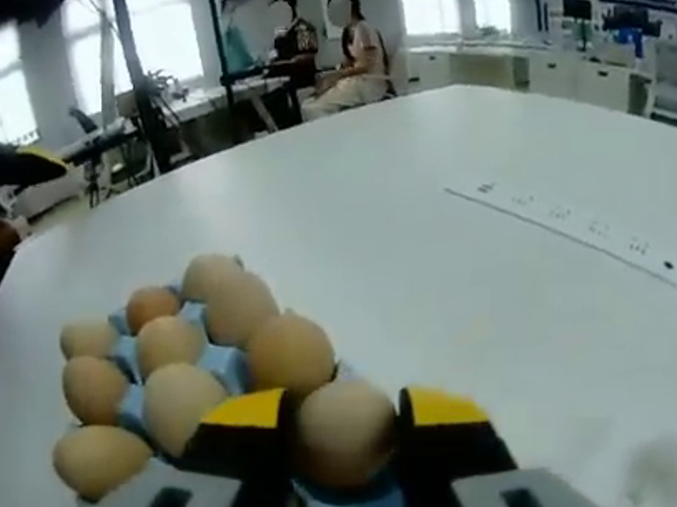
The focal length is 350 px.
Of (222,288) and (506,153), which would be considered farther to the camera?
(506,153)

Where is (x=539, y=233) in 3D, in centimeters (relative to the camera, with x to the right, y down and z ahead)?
(16.5, -1.4, 25.3)

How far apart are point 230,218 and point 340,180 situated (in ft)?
0.443

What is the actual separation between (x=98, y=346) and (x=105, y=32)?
0.658 meters

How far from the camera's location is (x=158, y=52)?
3238 millimetres

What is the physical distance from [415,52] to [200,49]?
102.70 inches

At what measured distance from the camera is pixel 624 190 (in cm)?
27.9

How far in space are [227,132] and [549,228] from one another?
2036mm

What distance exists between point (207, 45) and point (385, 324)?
452.7 centimetres

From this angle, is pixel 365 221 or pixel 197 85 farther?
pixel 197 85

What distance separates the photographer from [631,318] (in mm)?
159

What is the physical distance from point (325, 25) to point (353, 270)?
481.0cm

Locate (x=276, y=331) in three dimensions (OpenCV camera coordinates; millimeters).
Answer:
(-26, 33, 143)

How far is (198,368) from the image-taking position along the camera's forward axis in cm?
13.7

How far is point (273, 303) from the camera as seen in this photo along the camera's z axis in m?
0.180

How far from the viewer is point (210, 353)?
0.507 ft

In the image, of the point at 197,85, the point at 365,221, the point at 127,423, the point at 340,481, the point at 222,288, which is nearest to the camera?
the point at 340,481

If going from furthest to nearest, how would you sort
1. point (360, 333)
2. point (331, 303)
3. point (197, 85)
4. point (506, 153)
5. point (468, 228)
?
point (197, 85) > point (506, 153) > point (468, 228) > point (331, 303) > point (360, 333)

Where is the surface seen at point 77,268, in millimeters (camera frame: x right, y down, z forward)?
(-315, 24, 335)

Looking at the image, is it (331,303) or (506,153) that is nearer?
(331,303)

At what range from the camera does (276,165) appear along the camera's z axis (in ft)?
1.617

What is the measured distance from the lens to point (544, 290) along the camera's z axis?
0.201m

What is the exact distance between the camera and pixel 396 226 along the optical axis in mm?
300
